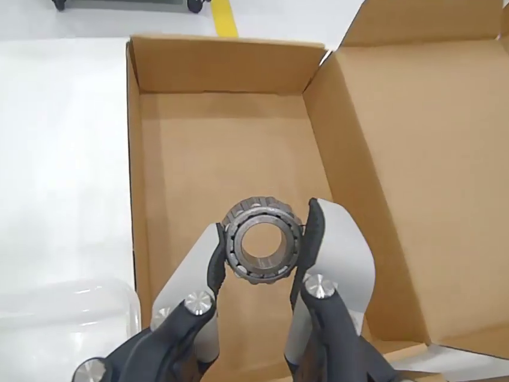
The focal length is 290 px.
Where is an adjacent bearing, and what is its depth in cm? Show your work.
Position in the image: (254, 210)
Endpoints: (262, 197), (262, 283)
Size in pixels = 283 - 197 = 86 px
Actual size: about 3.9 cm
Distance = focal length * actual size / size in pixels = 290 * 3.9 / 86 = 13.2 cm
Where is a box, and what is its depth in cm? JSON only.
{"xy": [487, 169], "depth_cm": 25.4}
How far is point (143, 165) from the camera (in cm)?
29.6
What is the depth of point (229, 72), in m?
0.315
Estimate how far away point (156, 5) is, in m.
1.274
